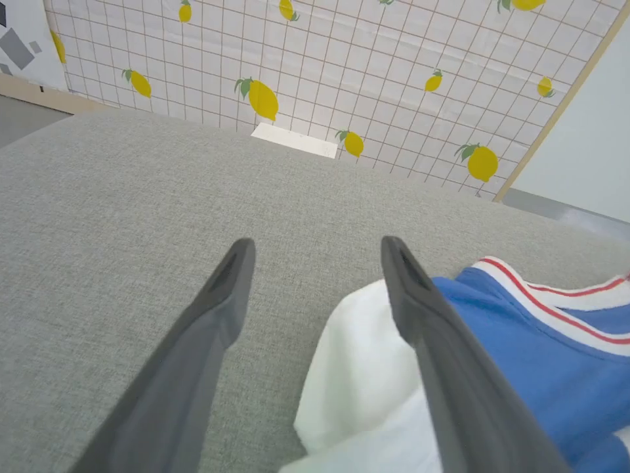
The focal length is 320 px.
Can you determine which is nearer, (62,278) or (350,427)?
(350,427)

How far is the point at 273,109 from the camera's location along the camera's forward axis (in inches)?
32.06

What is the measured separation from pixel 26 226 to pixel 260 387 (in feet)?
0.611

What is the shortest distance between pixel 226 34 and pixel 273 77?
140mm

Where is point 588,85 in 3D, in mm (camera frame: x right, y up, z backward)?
(730, 402, -827)

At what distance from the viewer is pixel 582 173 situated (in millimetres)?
992

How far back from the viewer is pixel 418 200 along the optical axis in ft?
1.076

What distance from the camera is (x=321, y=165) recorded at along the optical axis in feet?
1.117

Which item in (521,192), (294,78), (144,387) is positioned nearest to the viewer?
(144,387)

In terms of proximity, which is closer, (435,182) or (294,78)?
(294,78)

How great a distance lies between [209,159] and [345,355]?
219 millimetres

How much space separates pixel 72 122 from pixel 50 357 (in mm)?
283

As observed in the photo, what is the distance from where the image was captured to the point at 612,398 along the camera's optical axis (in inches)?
7.44

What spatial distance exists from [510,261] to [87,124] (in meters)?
0.429

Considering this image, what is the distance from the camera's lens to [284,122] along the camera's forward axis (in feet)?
2.729

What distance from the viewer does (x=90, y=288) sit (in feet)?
0.580

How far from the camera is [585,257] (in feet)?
1.037

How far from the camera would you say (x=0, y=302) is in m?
0.160

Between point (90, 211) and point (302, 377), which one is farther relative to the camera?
point (90, 211)

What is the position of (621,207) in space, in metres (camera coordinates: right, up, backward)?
(1.017, 0.096, -1.045)

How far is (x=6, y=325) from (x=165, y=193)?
0.130 m

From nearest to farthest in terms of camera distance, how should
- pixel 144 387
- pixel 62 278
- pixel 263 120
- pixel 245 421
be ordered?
pixel 144 387, pixel 245 421, pixel 62 278, pixel 263 120

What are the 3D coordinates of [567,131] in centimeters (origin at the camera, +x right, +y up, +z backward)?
(73.5, 30.6, -91.4)
